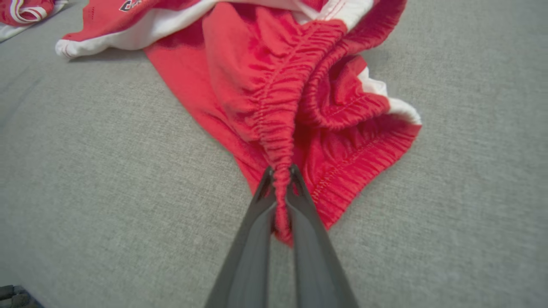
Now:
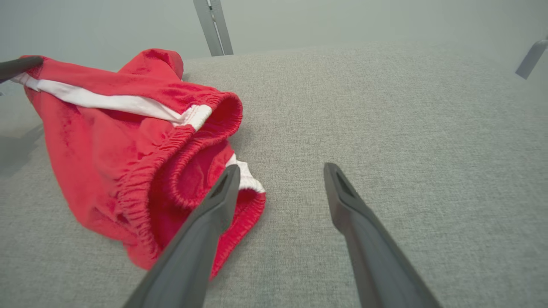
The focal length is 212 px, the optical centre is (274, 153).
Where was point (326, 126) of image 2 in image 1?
[506, 74]
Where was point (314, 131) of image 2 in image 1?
[487, 76]
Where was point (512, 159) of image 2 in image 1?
out of view
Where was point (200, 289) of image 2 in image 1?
on the gripper
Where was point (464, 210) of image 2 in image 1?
out of view
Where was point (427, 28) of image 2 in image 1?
out of view
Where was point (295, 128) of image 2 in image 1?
[457, 67]
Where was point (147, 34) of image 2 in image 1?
out of view
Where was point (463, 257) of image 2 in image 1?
out of view
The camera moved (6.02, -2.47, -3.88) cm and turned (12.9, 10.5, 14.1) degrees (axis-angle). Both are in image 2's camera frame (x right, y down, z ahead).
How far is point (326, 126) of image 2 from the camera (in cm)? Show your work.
Same point in image 1: (506, 74)
Lens distortion: too large to triangulate
Estimated depth ≈ 20.6 cm
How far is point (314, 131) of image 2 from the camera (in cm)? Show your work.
Same point in image 1: (487, 76)
Lens distortion: too large to triangulate
Estimated depth ≈ 20.4 cm
